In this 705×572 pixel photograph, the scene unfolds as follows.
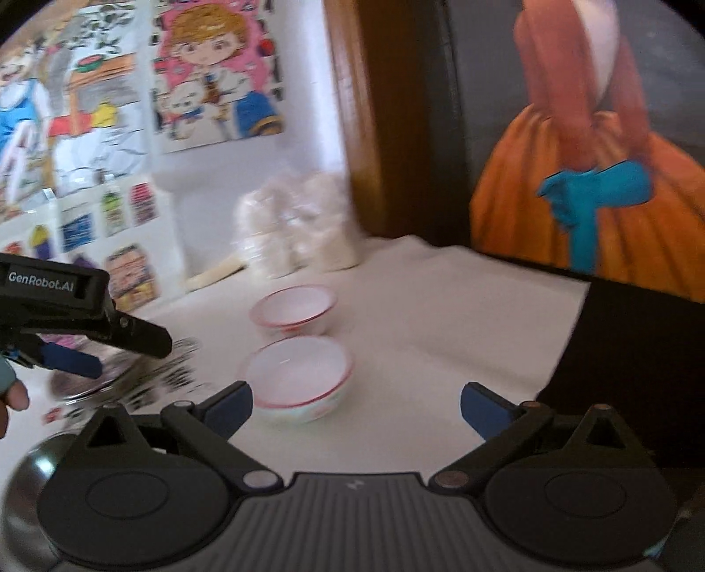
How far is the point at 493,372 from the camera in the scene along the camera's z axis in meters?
0.253

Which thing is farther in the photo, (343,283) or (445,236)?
(445,236)

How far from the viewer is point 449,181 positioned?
2.371 ft

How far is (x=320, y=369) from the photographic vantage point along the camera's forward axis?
10.27 inches

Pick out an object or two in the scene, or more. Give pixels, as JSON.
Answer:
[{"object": "steel bowl", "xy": [27, 467]}]

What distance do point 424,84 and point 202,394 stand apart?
0.768 m

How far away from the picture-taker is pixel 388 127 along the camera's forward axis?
1.904ft

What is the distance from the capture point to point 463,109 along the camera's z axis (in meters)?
0.608

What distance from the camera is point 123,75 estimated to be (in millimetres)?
306

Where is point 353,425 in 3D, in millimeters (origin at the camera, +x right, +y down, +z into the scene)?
(-2, 89, 230)

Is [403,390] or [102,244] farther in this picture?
[102,244]

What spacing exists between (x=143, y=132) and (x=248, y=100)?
0.207 metres

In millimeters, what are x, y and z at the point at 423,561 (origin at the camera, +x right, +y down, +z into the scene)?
(10, 37, 36)

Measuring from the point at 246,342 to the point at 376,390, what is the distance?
17.2 cm

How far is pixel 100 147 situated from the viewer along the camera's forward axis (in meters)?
0.326

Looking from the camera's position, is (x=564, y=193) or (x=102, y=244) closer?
(x=102, y=244)

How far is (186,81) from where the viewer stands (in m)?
0.391

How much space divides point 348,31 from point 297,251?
0.447 metres
